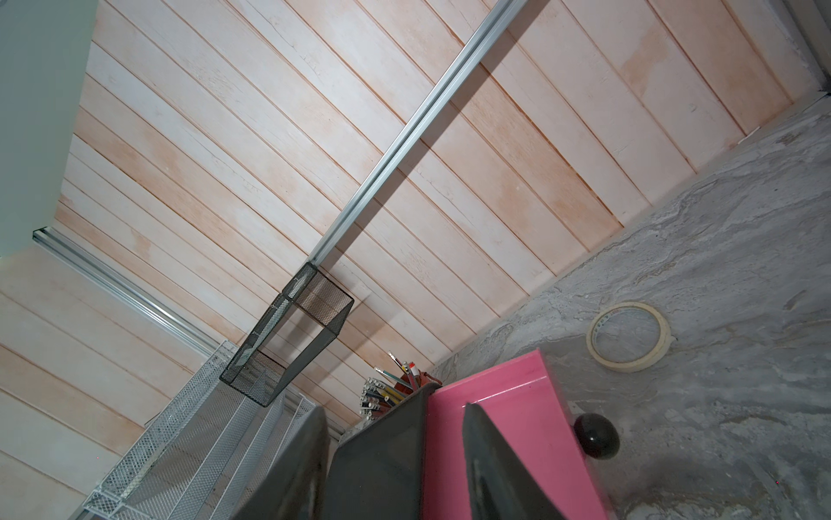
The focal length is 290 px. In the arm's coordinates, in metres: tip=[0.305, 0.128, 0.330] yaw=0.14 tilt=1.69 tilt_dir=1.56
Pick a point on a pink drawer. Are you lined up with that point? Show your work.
Pink drawer: pixel (516, 386)
Going straight down, the gripper lands: below the picture
Error right in the picture ≈ -0.028 m
Error up in the picture ≈ 0.194 m
Picture right, in the arm's axes = (cos(yaw), sin(yaw)) = (cos(0.14), sin(0.14)) = (0.990, 0.140)
Picture up, in the arm's axes = (-sin(yaw), cos(yaw)) = (-0.140, 0.990)
Move = error right · picture right + error up · picture up = -0.028 · (0.990, 0.140) + 0.194 · (-0.140, 0.990) = (-0.055, 0.188) m
New position = tip + move = (0.305, 0.128) + (-0.055, 0.188) = (0.250, 0.316) m
Distance to move = √((-0.055)² + 0.188²) = 0.196 m
Lined up (within 0.02 m)? 0.196 ≥ 0.02, so no
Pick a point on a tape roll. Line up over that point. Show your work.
Tape roll: pixel (629, 336)
Going straight down, the gripper lands: below the picture
Error right in the picture ≈ 0.095 m
Error up in the picture ≈ 0.268 m
Picture right, in the arm's axes = (cos(yaw), sin(yaw)) = (cos(0.14), sin(0.14)) = (0.990, 0.140)
Picture up, in the arm's axes = (-sin(yaw), cos(yaw)) = (-0.140, 0.990)
Move = error right · picture right + error up · picture up = 0.095 · (0.990, 0.140) + 0.268 · (-0.140, 0.990) = (0.057, 0.279) m
New position = tip + move = (0.305, 0.128) + (0.057, 0.279) = (0.362, 0.407) m
Distance to move = √(0.057² + 0.279²) = 0.285 m
Already lined up (within 0.02 m)? 0.285 ≥ 0.02, so no
